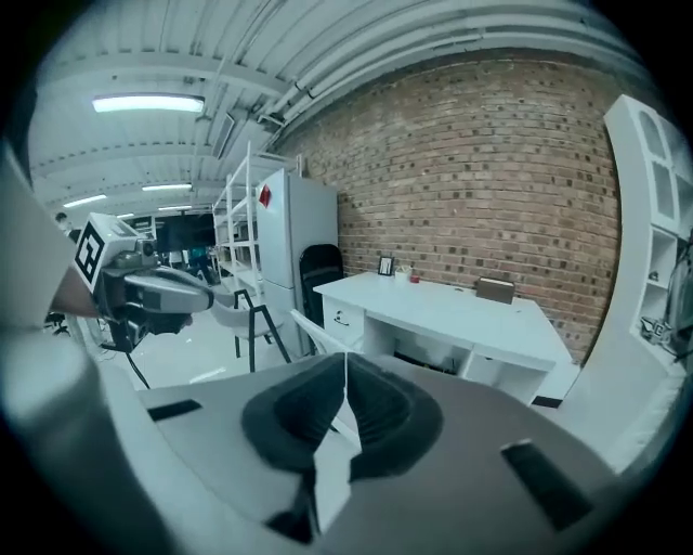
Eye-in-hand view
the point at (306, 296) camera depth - 1.2 m
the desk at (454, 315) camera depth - 0.6 m
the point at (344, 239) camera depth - 1.5 m
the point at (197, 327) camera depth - 1.6 m
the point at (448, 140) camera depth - 0.8 m
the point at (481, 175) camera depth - 0.7 m
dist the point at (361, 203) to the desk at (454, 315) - 1.1 m
